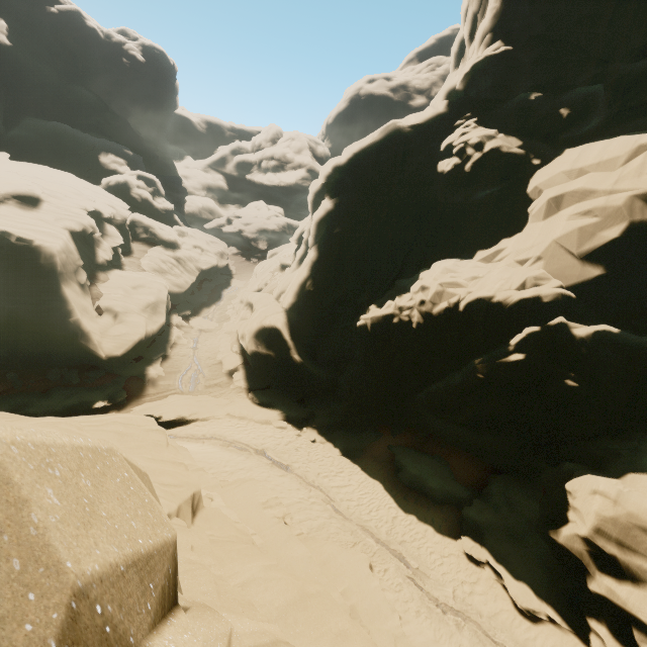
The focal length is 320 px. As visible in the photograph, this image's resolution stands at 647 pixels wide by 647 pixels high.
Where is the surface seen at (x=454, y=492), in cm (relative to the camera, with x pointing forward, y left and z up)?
(1598, -647, -837)

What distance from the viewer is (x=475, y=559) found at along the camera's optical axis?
43.1ft

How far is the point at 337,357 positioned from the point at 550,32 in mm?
24237

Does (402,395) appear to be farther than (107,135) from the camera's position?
No

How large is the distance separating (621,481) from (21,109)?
71.8 m

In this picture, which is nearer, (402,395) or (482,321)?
(482,321)

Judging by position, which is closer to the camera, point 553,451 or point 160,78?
point 553,451

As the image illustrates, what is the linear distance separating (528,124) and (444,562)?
2300cm

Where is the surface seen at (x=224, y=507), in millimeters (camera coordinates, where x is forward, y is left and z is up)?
(12289, 3744, -7009)

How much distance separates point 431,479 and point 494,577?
15.3 ft

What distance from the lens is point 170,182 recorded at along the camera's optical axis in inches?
2263

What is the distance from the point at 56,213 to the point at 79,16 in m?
55.5

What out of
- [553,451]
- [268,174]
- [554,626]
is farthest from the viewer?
[268,174]

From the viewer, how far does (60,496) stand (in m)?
0.75

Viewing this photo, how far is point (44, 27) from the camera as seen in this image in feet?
166

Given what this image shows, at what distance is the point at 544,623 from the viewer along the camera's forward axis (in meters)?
11.0

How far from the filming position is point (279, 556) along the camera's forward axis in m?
10.5

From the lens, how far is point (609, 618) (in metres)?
9.86

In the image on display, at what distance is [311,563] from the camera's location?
10375mm

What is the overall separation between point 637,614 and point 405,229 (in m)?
18.8

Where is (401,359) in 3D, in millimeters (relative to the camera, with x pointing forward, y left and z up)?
(17547, -4250, -1947)

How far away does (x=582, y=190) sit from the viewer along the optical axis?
13852mm

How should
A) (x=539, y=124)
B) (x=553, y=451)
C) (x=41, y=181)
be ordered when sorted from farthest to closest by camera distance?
1. (x=41, y=181)
2. (x=539, y=124)
3. (x=553, y=451)
